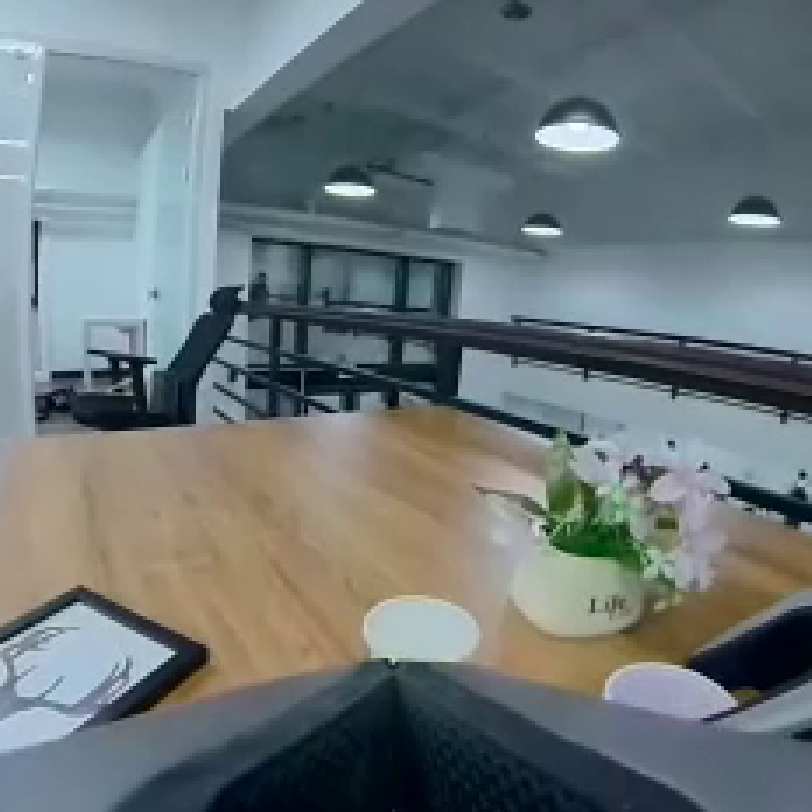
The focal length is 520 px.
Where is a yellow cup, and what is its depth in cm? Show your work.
Pixel: (421, 628)
Edges: (362, 630), (477, 630)
Apparent size = 477 - 362 = 115 px
Real size ≈ 7.7 cm
Distance = focal length * real size / apparent size = 520 * 7.7 / 115 = 34.8 cm
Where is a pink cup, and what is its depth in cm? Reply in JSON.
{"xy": [670, 687], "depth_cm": 26.7}
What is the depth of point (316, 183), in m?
6.089
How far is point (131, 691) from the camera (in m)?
0.324
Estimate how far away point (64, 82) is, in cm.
263.4
